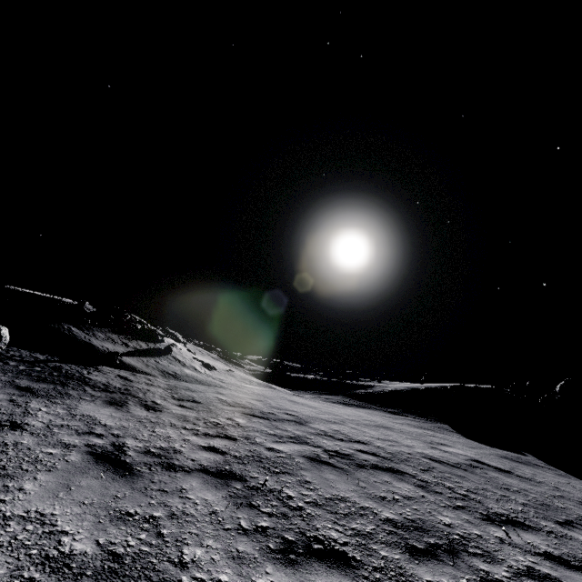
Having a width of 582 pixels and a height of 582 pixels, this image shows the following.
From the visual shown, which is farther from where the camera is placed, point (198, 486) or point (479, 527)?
point (479, 527)

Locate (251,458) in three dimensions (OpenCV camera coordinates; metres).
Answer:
(-0.80, 3.38, 5.87)

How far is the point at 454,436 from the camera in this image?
12.7m

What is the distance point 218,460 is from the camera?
5477 millimetres

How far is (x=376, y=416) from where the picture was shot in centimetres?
1524

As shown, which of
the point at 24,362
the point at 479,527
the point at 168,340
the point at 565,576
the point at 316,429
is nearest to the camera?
the point at 565,576

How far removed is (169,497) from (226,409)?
21.4 feet

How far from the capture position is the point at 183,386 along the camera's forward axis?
1325 cm

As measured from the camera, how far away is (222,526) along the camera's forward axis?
352 cm

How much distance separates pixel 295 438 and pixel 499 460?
7252 millimetres

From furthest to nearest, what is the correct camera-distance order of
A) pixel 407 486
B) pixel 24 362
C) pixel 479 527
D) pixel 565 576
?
pixel 24 362 > pixel 407 486 > pixel 479 527 > pixel 565 576

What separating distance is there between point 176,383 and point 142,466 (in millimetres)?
9927

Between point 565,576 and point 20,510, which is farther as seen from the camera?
point 565,576

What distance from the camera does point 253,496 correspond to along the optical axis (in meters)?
4.40

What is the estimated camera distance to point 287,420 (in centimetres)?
1017

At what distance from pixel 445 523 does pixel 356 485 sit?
4.90ft

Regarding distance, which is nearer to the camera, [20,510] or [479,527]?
[20,510]

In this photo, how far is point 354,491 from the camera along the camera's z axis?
523 centimetres

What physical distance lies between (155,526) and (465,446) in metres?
11.6

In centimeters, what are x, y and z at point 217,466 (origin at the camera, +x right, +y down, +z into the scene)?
(-131, 314, 519)

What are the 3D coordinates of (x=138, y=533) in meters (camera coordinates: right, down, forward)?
(-1.64, 2.61, 3.13)

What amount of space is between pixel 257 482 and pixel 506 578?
3.48 meters

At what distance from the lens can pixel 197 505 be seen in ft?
12.7
